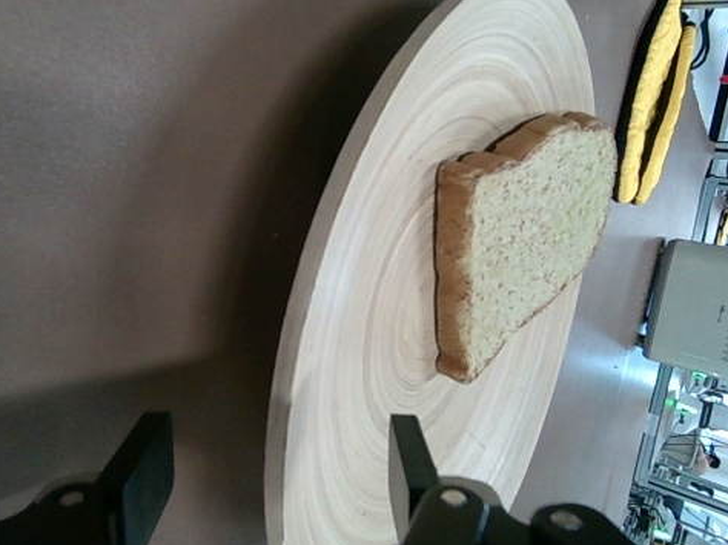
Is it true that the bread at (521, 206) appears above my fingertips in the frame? Yes.
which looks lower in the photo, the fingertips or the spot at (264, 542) The spot at (264, 542).
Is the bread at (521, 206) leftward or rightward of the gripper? Right.
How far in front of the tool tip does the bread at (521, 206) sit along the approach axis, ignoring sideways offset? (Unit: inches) About 5.4 inches.
